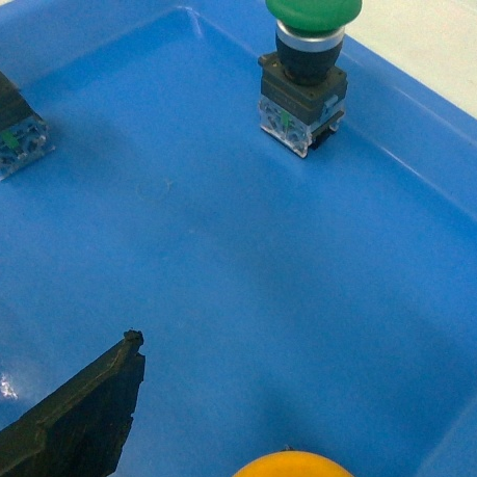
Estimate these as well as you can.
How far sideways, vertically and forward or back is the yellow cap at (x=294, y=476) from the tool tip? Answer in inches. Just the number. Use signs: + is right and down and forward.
-0.2, 0.4, -1.0

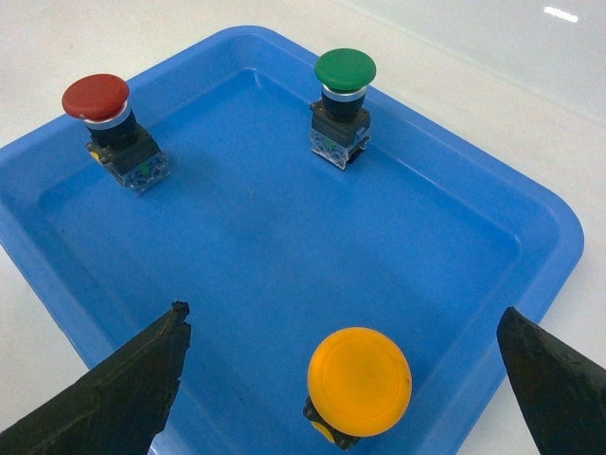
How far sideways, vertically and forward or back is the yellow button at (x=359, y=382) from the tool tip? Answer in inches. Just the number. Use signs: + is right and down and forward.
0.4, 1.7, 0.6

